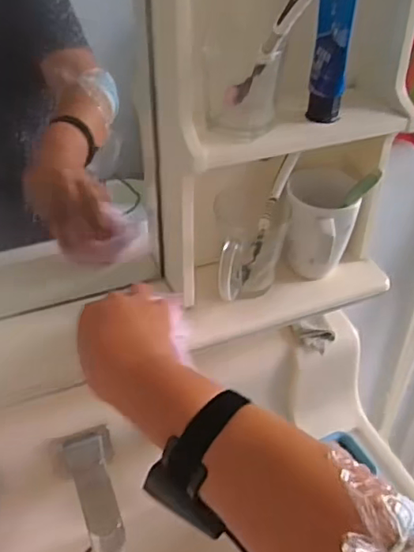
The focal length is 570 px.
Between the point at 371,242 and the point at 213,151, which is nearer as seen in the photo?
the point at 213,151

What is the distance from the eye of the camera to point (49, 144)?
2.413ft

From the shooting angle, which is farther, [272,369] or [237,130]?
[272,369]

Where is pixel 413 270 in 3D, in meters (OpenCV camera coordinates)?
(0.320, -0.009, 0.867)

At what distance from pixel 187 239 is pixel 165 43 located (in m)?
0.185

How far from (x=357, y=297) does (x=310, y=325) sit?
0.101 metres

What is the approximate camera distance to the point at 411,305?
898 mm

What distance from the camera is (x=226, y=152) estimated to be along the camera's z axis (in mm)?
483

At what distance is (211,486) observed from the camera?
38.6 centimetres

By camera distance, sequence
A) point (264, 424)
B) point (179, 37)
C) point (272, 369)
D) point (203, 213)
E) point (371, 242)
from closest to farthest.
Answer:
point (264, 424) → point (179, 37) → point (203, 213) → point (272, 369) → point (371, 242)

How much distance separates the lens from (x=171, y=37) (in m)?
0.448

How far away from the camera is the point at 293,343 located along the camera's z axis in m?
0.736

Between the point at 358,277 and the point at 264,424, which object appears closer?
the point at 264,424

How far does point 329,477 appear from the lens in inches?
13.39

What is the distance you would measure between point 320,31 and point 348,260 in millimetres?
279

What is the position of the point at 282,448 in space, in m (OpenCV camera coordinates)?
(0.048, 0.109, 0.365)

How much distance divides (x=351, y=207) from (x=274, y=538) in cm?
34.4

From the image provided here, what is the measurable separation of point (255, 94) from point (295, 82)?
5.8 cm

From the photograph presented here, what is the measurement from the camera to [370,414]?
3.415 ft

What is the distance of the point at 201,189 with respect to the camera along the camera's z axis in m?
0.592

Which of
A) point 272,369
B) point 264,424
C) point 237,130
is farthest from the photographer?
point 272,369

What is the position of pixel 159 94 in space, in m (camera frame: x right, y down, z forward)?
(-0.042, -0.164, 0.506)

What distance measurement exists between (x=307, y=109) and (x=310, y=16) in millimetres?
83
